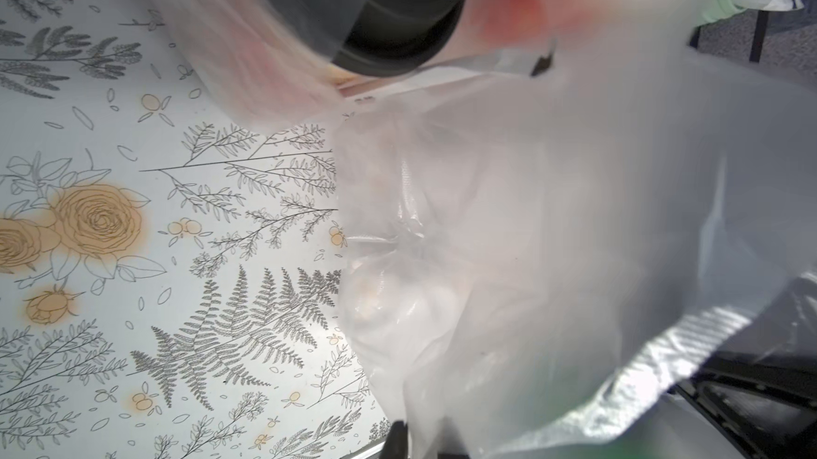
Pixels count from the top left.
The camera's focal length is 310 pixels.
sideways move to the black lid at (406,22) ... left by 4mm
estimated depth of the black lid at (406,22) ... 97mm
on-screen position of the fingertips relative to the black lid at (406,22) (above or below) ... below
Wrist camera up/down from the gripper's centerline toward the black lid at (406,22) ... up
